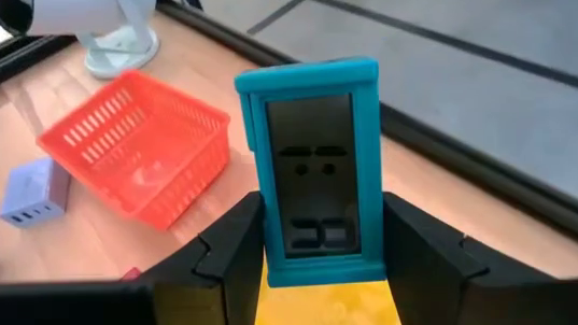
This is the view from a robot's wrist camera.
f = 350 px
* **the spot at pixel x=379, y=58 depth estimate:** 1666mm.
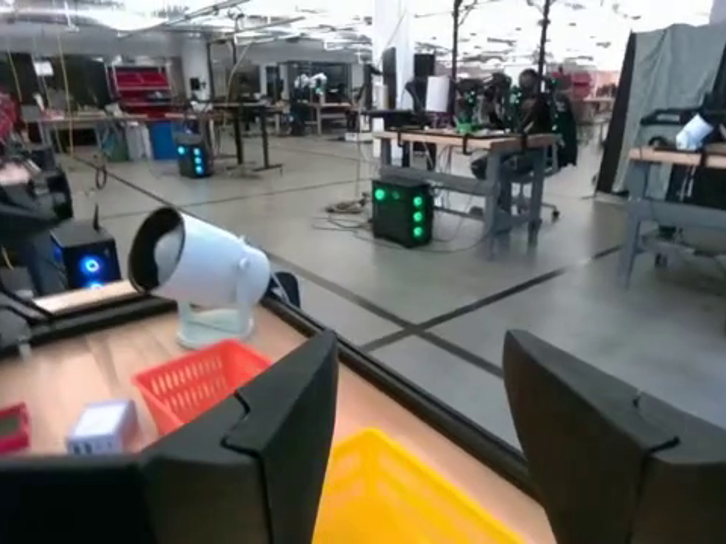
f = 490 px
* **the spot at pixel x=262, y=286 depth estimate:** 672mm.
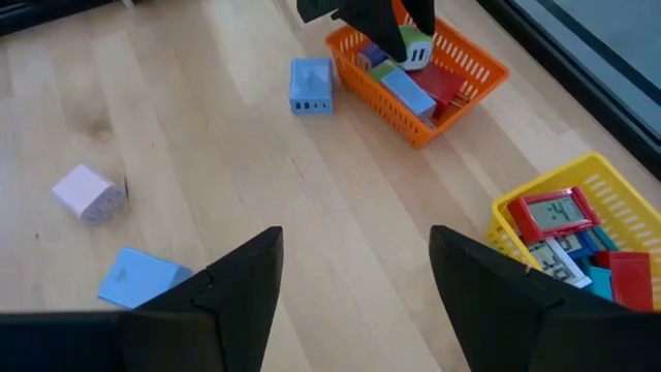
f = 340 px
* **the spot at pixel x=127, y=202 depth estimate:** 332mm.
